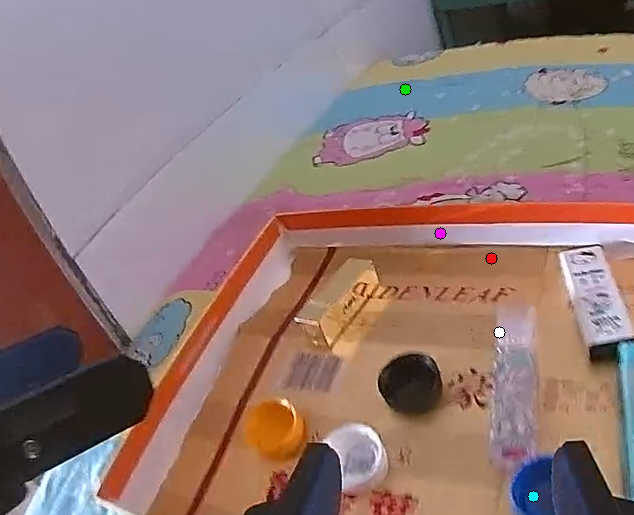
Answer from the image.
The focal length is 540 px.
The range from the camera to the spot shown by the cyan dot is 18.2cm.
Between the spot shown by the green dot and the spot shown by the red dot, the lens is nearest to the spot shown by the red dot.
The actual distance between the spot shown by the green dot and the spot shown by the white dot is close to 44.6cm.
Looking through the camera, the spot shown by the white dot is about 23.8cm away.
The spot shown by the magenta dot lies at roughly 33.2cm from the camera.
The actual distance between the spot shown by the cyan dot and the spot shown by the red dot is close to 16.2cm.
